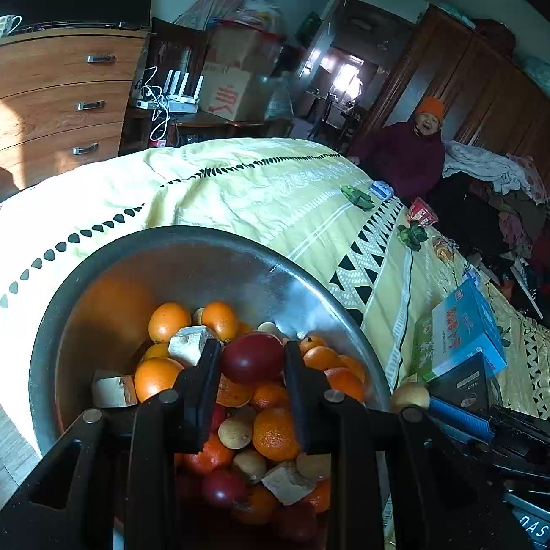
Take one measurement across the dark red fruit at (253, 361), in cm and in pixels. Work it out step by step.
Actual span ≈ 2.3 cm
Endpoints: (247, 334), (258, 383)
Span in the image = sqrt((258 - 247)^2 + (383 - 334)^2) = 50 px
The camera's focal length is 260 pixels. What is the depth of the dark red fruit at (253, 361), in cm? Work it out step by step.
Depth = focal length * actual span / span in the image = 260 * 2.3 / 50 = 12.0 cm
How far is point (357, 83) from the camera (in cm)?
328.8
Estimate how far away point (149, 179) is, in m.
0.376
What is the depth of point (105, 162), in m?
0.364
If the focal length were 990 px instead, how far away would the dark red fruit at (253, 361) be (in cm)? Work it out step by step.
Depth = focal length * actual span / span in the image = 990 * 2.3 / 50 = 45.5 cm
